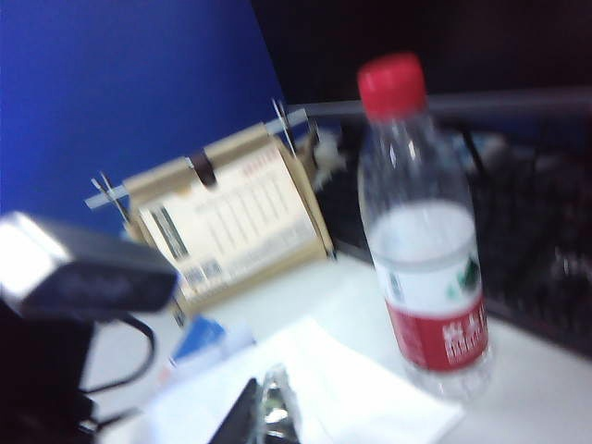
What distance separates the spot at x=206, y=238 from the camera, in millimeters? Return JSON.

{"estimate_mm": 455}

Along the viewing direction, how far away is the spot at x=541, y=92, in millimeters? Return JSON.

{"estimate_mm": 307}

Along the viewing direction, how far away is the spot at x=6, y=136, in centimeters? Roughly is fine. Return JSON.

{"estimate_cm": 54}

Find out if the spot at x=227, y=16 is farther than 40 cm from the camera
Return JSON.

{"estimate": true}

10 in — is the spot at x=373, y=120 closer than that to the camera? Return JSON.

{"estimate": true}

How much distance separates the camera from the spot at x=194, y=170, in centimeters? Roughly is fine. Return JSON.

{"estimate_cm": 44}

